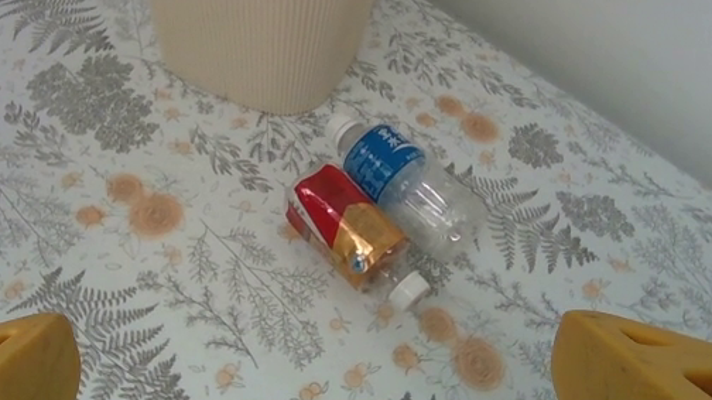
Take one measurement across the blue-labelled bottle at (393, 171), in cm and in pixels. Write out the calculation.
Real size: about 16.8 cm
Endpoints: (334, 118), (472, 243)
Apparent size = sqrt((472 - 334)^2 + (243 - 118)^2) = 186 px
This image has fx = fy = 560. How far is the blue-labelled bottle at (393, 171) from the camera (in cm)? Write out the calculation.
Distance = focal length * real size / apparent size = 560 * 16.8 / 186 = 50.6 cm
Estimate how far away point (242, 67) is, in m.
0.53
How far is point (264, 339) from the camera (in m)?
0.42
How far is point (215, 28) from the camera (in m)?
0.51
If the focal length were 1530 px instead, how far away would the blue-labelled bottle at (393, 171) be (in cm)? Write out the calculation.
Distance = focal length * real size / apparent size = 1530 * 16.8 / 186 = 138.2 cm
